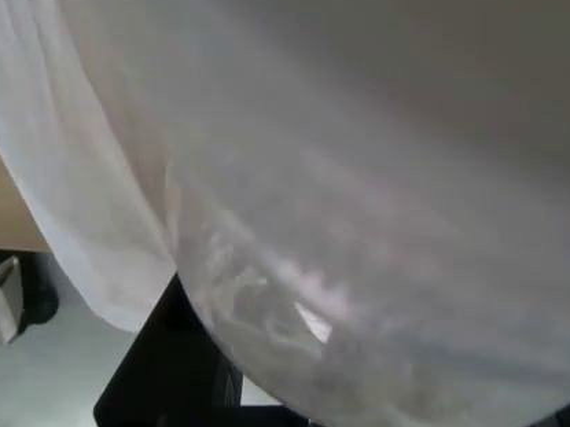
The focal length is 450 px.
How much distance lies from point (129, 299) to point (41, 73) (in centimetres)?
18.9

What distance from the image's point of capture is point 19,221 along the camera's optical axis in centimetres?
52.5

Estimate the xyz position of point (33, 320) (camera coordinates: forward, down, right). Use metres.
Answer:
(1.592, 0.371, -0.868)

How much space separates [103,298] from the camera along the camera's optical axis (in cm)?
36.4

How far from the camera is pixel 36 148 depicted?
0.343 metres

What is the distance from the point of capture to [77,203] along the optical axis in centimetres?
36.1

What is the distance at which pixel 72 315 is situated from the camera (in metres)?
1.619

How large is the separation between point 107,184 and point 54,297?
1451 millimetres

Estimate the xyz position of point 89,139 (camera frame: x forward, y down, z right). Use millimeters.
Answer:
(379, -61, -161)

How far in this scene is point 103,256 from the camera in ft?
1.217

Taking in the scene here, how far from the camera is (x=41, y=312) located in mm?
1615

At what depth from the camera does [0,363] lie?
190.4 cm

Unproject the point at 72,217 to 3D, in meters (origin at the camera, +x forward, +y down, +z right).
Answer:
(0.356, 0.003, -0.165)

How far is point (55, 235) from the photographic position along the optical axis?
13.59 inches
